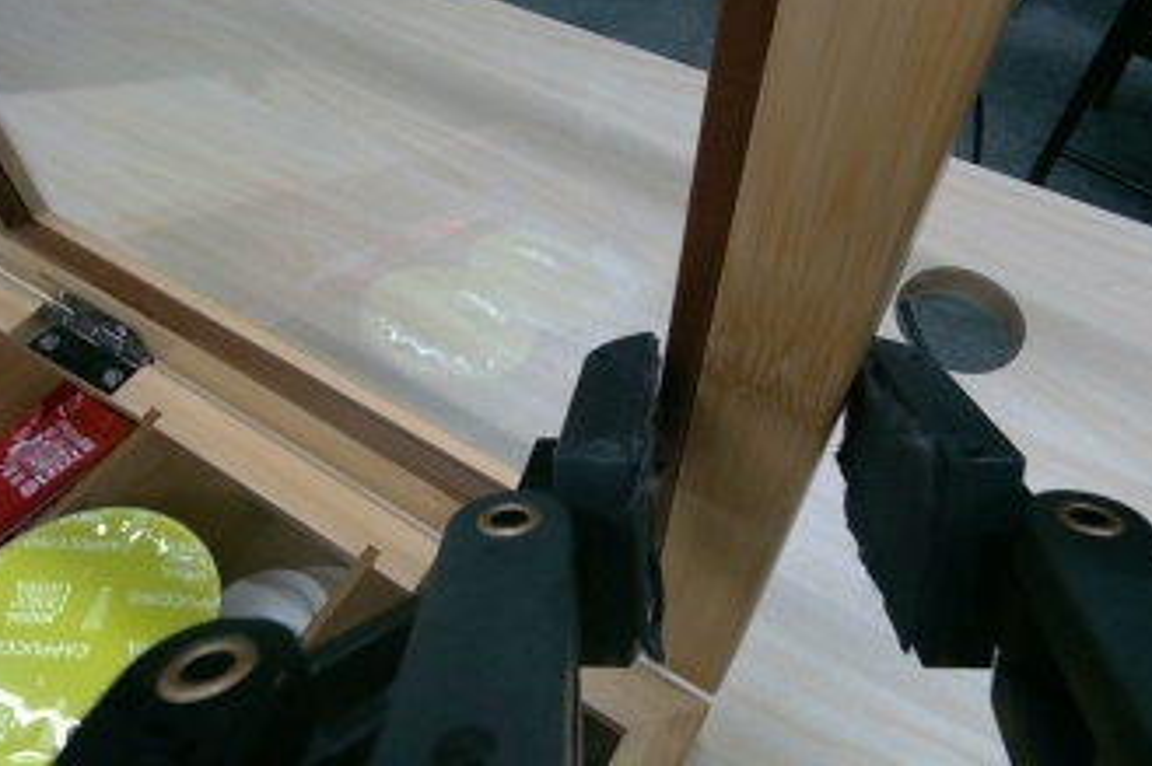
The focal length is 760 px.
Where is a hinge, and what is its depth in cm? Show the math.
Location: (85, 341)
Edges: (75, 371), (106, 317)
Apparent span = √((106 − 75)² + (371 − 317)²) = 62 px
Real span ≈ 1.6 cm
Distance = focal length × real span / apparent span = 760 × 1.6 / 62 = 19.6 cm
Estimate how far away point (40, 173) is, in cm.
32.9
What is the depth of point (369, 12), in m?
0.39
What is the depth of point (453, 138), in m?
0.34
